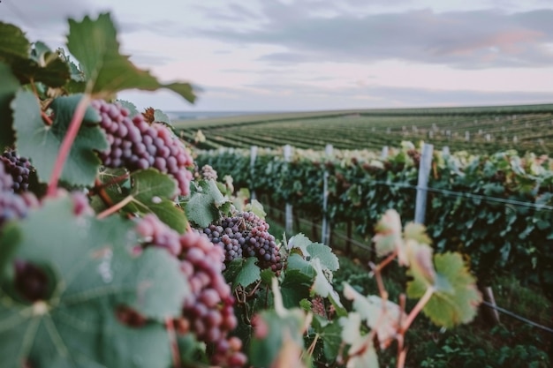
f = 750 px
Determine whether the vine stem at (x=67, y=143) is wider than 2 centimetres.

no

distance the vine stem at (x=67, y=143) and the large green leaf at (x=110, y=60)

about 8.6 centimetres

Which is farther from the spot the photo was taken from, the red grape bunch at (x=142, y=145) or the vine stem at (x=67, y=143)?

the red grape bunch

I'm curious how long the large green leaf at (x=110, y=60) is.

about 13.5 centimetres

